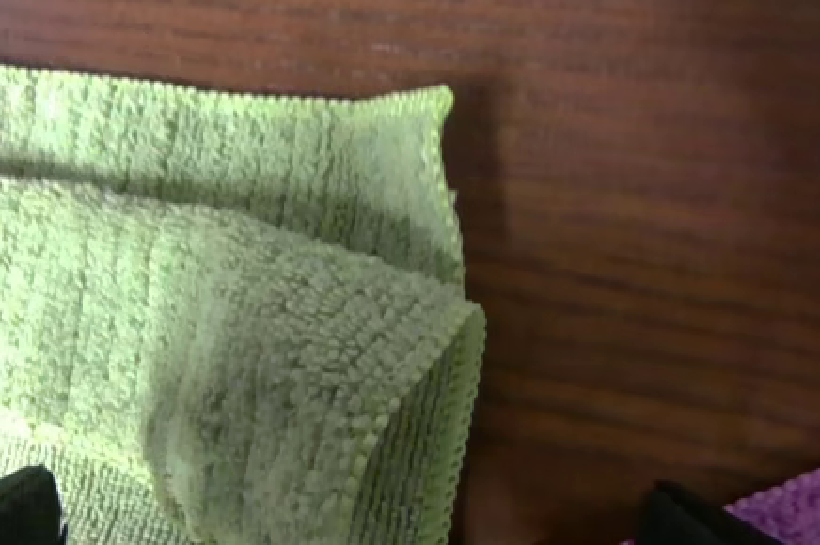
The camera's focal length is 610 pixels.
How far must the arm move sideways so the gripper is aligned with the small light-green terry cloth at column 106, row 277?
A) 47 millimetres right B) 47 millimetres left
B)
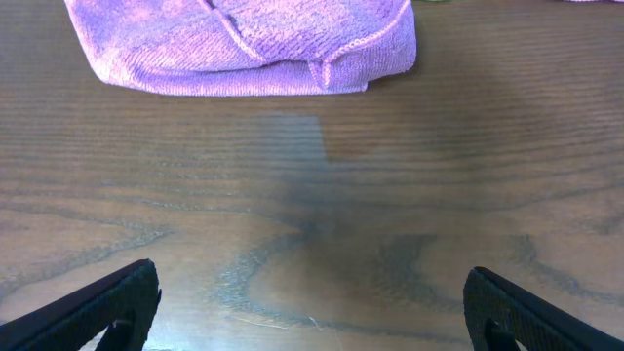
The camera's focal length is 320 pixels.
How far must the arm move sideways so the gripper is aligned with the purple microfibre cloth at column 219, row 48?
A) 53 millimetres left B) 53 millimetres right
A)
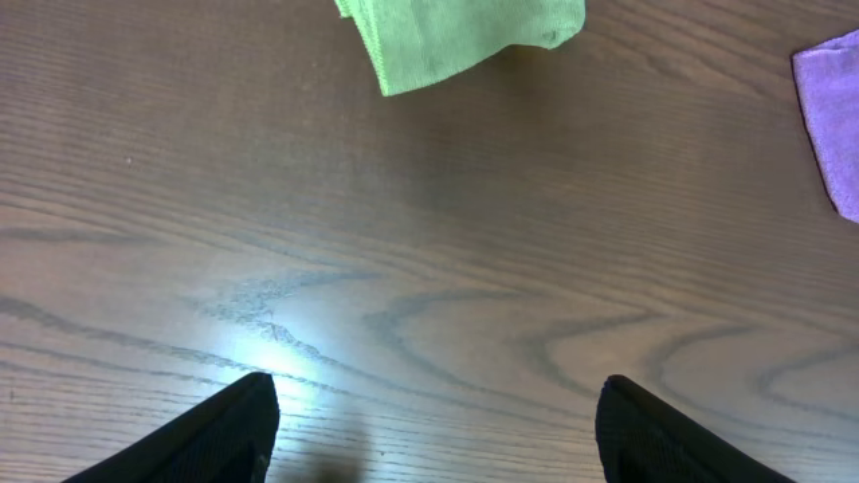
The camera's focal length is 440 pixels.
How far must the arm move sideways so the gripper is aligned with the purple microfibre cloth at column 827, row 62?
A) 305 millimetres right B) 305 millimetres left
A)
